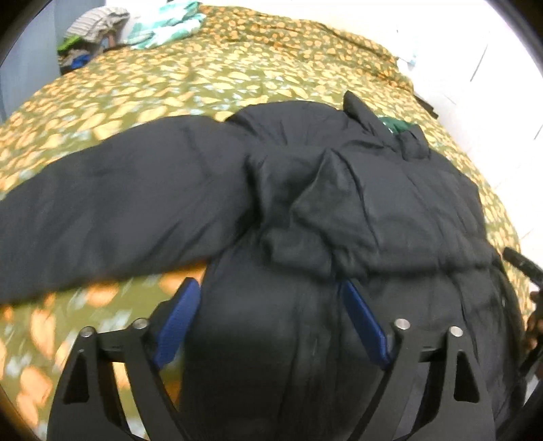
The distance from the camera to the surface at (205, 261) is 5.8 in.
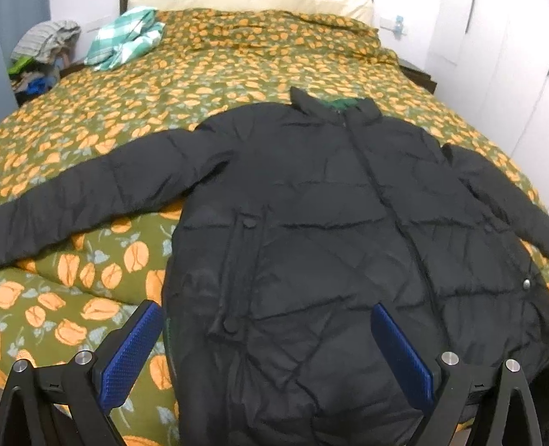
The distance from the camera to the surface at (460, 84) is 50.3 in.
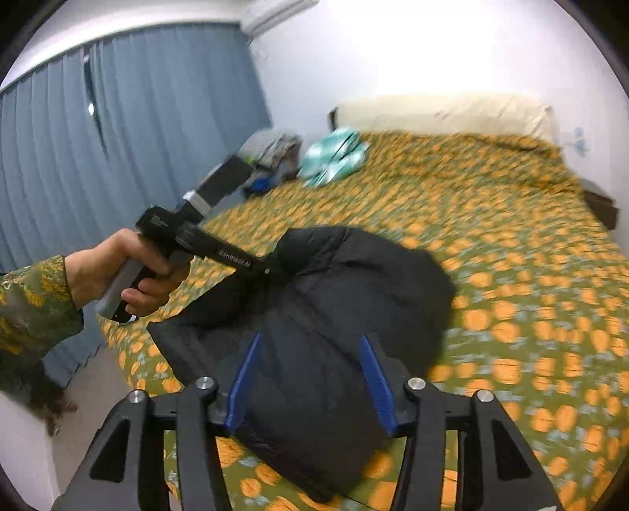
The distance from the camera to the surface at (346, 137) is 53.0 in.
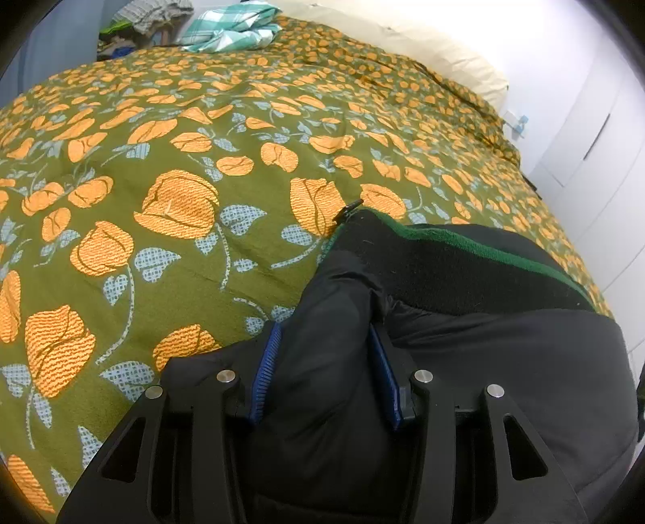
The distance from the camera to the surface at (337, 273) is 4.7 in.
